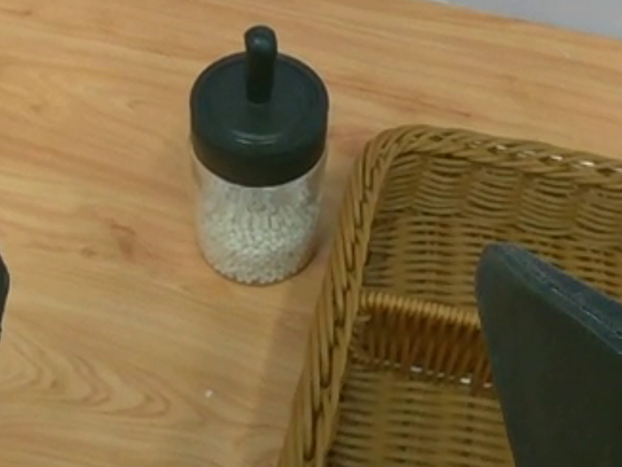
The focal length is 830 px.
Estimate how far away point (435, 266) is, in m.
0.43
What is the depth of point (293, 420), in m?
0.32
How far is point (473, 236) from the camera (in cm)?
43.8
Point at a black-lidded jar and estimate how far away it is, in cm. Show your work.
Location: (261, 104)
Edges: (194, 154), (324, 154)
Apparent size = 324 - 194 = 130 px
Actual size ≈ 5.8 cm
Distance from the camera = focal length · actual size / apparent size = 830 · 5.8 / 130 = 37.0 cm
